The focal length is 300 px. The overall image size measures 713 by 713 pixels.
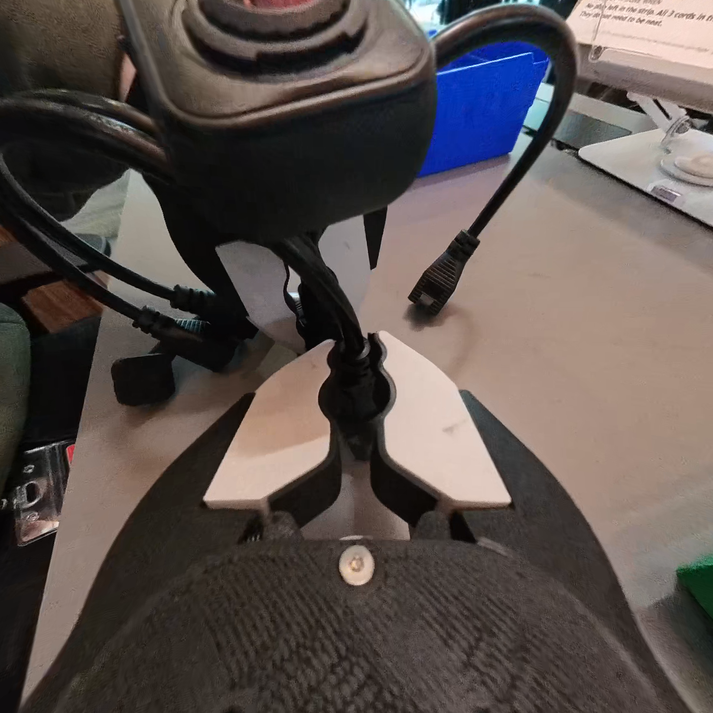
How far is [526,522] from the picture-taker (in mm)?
60

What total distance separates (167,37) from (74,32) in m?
0.14

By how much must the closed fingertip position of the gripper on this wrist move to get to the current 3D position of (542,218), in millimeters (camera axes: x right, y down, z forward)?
(198, -139, 174)

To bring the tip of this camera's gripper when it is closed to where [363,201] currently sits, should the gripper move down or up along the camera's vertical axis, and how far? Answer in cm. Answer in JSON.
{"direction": "up", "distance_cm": 2.0}

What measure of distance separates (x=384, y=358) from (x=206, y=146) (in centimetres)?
8.2

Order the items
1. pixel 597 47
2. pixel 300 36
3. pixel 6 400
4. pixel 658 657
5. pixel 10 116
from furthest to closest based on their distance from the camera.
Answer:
pixel 597 47 → pixel 6 400 → pixel 658 657 → pixel 10 116 → pixel 300 36

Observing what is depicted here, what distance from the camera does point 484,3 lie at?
2.37 m

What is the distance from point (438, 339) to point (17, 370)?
363 millimetres

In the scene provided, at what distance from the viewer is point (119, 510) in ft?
0.59

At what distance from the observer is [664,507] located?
15.8cm

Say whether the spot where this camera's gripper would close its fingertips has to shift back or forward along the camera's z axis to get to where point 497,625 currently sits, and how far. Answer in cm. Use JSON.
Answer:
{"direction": "back", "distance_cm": 10.1}

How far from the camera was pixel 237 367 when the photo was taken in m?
0.24

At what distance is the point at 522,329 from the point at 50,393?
407mm

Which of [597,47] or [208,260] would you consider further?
[597,47]

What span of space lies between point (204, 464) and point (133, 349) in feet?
0.81

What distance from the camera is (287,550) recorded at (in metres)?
0.05

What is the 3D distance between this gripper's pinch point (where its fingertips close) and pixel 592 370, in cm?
17.8

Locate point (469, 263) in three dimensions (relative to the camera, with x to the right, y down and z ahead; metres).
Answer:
(0.109, -0.090, 0.287)

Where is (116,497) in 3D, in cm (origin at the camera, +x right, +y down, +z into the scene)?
(-15.0, 8.8, 18.6)

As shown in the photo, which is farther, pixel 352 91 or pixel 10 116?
pixel 10 116

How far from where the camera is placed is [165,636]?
0.04m

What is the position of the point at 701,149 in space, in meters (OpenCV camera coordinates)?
(0.409, -0.246, 0.355)

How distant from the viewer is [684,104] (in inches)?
9.94

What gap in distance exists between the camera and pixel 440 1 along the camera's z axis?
2.82 m

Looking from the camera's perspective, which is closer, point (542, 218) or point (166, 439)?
point (166, 439)

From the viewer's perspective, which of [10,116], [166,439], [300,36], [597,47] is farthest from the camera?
[597,47]

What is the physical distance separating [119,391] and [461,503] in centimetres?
23.2
